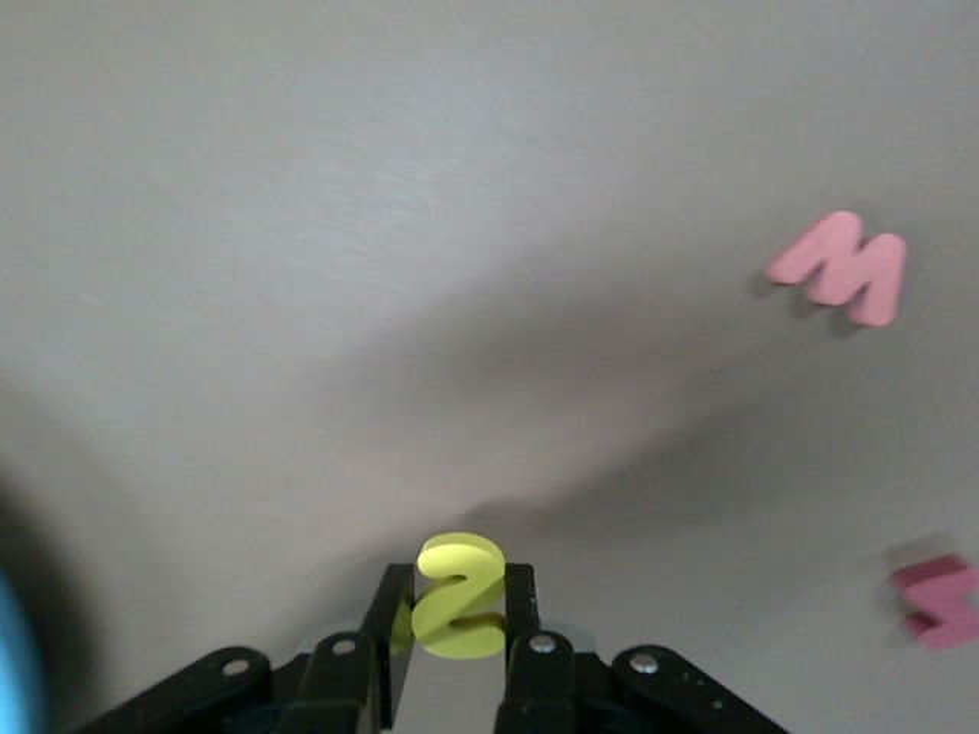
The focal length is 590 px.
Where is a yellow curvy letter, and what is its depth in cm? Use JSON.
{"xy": [464, 561], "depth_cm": 14.1}
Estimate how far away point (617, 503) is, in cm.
18.3
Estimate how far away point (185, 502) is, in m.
0.188
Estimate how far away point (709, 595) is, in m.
0.188
